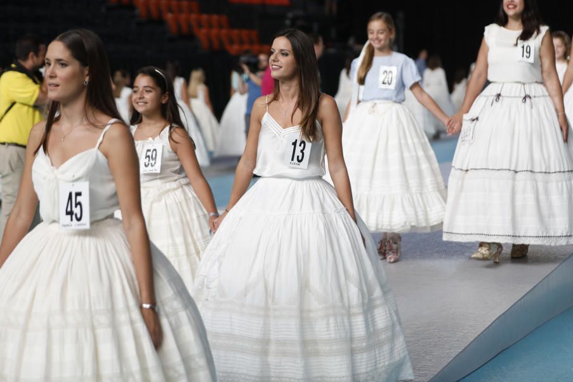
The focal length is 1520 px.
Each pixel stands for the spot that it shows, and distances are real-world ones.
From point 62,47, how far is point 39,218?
234 inches

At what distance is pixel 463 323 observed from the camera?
6735 mm

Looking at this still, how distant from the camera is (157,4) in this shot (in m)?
28.8

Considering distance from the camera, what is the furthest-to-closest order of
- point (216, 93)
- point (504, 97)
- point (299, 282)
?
point (216, 93) → point (504, 97) → point (299, 282)

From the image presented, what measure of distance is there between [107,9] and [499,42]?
63.9ft

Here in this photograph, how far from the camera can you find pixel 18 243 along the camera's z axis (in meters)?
4.01

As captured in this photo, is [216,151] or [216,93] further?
[216,93]

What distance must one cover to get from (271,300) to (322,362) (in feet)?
0.93

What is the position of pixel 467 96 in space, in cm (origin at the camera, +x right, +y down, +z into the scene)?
(103, -54, 862)

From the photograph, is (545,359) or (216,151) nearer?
(545,359)

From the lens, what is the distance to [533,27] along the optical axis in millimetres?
8164

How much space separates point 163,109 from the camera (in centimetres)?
700

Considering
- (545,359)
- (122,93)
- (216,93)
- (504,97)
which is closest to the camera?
(545,359)

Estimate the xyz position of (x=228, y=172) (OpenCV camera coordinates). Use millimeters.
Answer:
(-686, -222, 18016)

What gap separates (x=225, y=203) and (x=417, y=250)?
14.7 ft

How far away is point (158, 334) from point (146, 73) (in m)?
3.34

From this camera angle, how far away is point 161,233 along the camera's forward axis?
677 centimetres

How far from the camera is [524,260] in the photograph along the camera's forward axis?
8.66 metres

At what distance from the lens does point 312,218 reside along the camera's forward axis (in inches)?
205

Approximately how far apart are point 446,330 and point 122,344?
3.16 m

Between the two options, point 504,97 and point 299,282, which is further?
point 504,97

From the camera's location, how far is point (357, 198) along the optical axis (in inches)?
356

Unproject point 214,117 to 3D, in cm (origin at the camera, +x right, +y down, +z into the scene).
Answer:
(-101, -103, 2110)
